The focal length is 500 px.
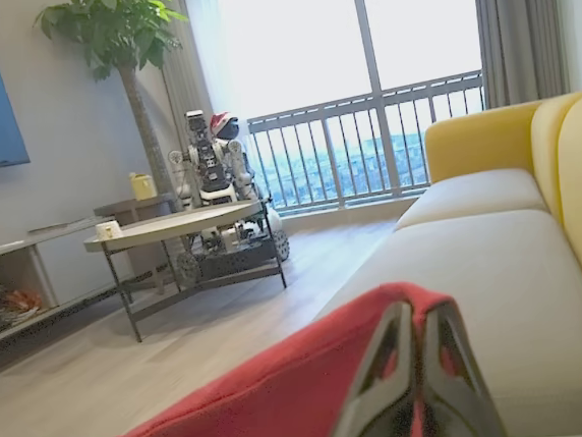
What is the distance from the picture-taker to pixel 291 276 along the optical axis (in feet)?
9.39

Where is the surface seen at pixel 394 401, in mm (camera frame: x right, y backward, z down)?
(15, -73, 28)

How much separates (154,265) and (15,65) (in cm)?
131.8

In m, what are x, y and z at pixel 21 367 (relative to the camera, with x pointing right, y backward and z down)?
(-1.151, -2.434, 0.656)

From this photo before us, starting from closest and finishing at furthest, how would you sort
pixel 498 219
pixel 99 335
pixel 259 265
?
pixel 498 219, pixel 99 335, pixel 259 265

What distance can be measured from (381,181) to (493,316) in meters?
3.49

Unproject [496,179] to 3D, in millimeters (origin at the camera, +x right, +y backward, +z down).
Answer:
(939, -2220, -190)

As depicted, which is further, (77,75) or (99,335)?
(77,75)

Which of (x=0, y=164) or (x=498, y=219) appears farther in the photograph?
(x=0, y=164)

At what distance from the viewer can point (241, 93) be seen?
4.55m

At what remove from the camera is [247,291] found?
9.066 feet

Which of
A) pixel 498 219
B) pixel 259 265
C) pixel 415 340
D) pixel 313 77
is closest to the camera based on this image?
pixel 415 340

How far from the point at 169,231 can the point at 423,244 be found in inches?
52.81

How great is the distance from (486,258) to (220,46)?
384.5 centimetres

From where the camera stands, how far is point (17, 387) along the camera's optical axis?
2165 millimetres

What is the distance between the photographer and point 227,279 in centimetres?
297.2

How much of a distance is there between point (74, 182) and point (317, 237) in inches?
62.18

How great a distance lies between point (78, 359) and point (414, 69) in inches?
118.35

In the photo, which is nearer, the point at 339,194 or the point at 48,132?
the point at 48,132

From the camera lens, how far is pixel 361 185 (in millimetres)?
4256

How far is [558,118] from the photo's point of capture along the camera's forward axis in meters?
1.52

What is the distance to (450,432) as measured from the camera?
0.219 ft

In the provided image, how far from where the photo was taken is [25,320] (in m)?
2.62
